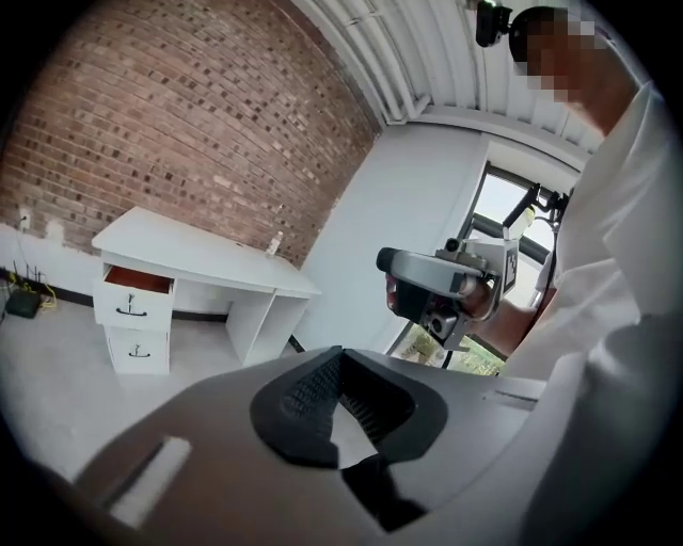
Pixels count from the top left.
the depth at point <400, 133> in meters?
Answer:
About 1.39 m
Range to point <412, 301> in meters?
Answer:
About 0.20 m
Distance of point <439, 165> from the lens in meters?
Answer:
About 1.13 m
